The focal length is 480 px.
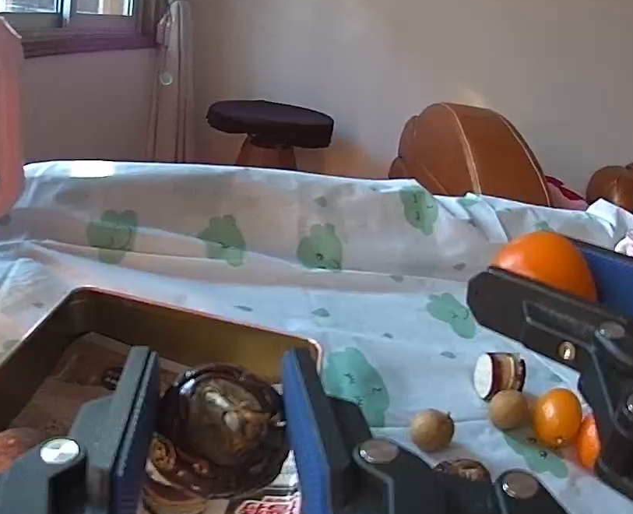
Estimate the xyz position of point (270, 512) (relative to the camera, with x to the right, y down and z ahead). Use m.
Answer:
(-0.016, 0.118, 0.197)

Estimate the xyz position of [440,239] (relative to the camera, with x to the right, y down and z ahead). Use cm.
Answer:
(12.8, -1.7, 47.7)

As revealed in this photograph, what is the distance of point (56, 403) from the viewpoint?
0.221 meters

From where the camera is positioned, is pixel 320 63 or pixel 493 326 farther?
pixel 320 63

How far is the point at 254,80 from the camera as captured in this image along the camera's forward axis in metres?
2.429

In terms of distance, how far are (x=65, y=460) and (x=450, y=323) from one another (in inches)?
14.23

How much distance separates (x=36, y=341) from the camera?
8.38 inches

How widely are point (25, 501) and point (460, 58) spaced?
2.643 m

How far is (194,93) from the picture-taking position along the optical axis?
2441mm

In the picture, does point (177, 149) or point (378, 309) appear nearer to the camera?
point (378, 309)

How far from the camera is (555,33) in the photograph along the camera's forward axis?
2196 millimetres

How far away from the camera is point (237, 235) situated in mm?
423

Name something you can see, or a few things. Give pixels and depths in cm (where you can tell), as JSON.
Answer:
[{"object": "orange", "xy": [542, 262], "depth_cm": 12.9}, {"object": "round brown fruit", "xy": [5, 453]}, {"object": "metal tin tray", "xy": [47, 340], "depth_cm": 22.5}]

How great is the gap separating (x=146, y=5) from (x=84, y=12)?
17.81 inches

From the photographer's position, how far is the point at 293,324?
34.2cm

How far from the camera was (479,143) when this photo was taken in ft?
4.633

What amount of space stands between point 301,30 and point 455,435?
2.431 m

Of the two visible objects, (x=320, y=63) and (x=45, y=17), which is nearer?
(x=45, y=17)
